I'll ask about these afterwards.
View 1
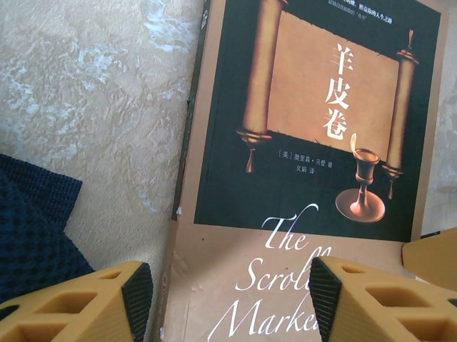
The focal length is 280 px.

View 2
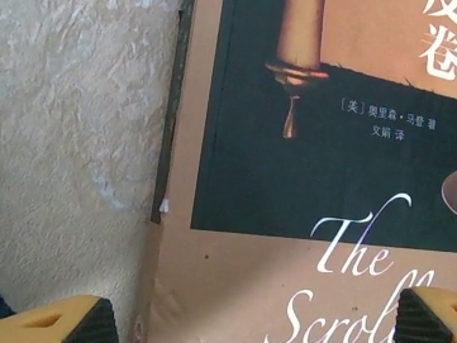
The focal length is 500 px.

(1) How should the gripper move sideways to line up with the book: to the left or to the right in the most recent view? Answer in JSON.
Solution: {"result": "right"}
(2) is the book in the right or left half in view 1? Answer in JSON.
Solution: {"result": "right"}
